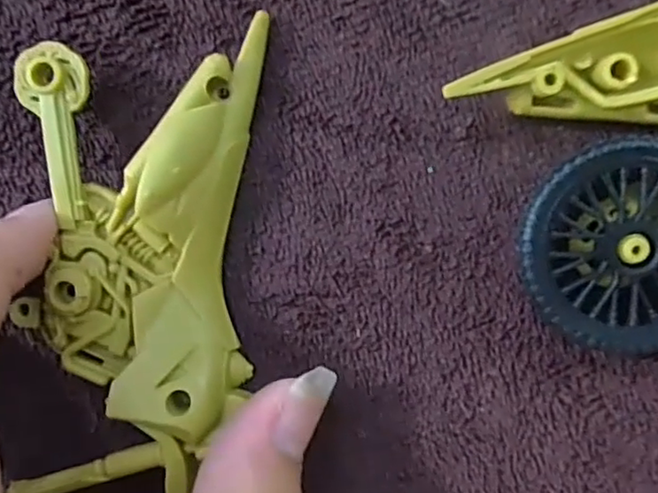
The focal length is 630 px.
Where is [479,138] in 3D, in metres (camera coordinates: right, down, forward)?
(0.030, -0.021, 0.125)

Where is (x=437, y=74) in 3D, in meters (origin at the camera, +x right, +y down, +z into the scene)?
(0.021, -0.034, 0.126)

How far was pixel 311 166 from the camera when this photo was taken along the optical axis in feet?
0.418

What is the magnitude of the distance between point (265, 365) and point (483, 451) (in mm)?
47

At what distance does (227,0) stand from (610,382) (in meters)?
0.107

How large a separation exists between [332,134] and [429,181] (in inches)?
0.84

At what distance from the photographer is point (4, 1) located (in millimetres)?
131

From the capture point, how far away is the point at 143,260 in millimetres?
124

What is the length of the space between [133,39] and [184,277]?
50 mm

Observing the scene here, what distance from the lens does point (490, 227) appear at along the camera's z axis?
125 mm

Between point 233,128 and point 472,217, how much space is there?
5.0 cm

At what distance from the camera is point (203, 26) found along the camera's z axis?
12.9cm

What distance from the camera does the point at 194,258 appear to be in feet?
0.404

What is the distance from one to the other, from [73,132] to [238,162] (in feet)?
0.106

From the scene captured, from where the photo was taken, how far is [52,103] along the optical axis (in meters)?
0.120

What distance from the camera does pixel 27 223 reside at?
11.4 cm

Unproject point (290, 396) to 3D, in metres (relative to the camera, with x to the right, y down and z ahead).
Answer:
(-0.007, 0.027, 0.114)

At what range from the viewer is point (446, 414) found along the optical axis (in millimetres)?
125
